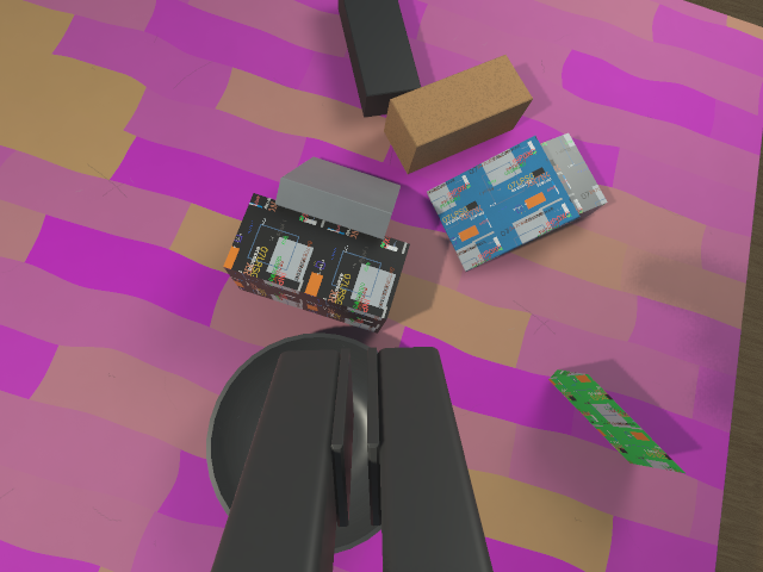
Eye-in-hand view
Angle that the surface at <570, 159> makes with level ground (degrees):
0
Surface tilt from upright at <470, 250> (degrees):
69
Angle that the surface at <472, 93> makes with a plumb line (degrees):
90
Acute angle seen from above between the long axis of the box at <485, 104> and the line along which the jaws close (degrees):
25
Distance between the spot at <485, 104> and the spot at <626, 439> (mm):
277
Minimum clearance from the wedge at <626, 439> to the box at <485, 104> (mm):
202
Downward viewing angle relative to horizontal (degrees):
75
